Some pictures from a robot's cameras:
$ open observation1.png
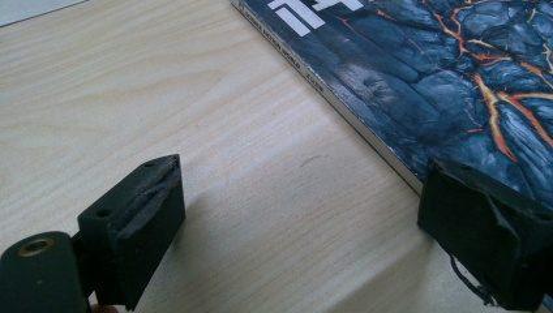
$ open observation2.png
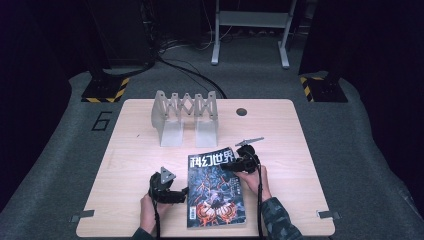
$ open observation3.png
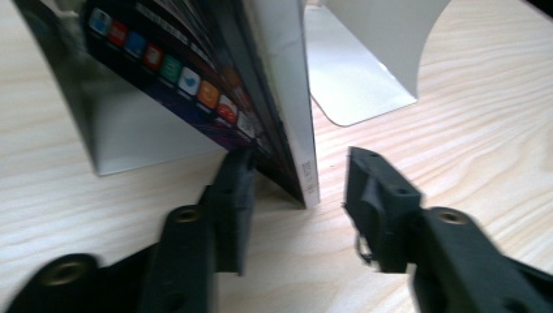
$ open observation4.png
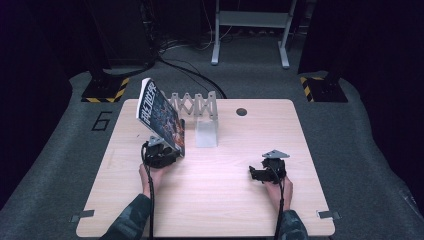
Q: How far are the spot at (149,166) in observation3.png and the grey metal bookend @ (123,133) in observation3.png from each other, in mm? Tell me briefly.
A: approx 26 mm
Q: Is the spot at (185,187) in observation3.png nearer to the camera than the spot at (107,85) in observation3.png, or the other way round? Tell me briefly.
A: It looks like the spot at (185,187) in observation3.png is nearer.
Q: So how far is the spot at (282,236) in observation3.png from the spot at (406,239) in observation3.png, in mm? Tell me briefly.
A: About 71 mm apart.
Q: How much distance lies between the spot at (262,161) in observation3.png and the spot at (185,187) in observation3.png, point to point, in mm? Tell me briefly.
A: Approximately 40 mm.
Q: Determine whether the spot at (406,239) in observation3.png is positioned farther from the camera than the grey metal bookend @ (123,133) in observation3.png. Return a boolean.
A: false
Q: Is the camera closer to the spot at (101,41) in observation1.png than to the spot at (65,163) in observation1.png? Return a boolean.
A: false
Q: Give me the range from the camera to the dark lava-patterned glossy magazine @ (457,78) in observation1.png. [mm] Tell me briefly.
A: About 116 mm.
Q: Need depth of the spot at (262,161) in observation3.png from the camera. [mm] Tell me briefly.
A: Depth: 146 mm.
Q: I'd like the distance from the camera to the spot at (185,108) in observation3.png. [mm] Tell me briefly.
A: 162 mm or so.
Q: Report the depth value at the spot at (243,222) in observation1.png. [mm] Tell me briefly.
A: Roughly 97 mm.
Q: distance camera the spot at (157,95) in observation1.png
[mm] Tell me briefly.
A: Maybe 124 mm.
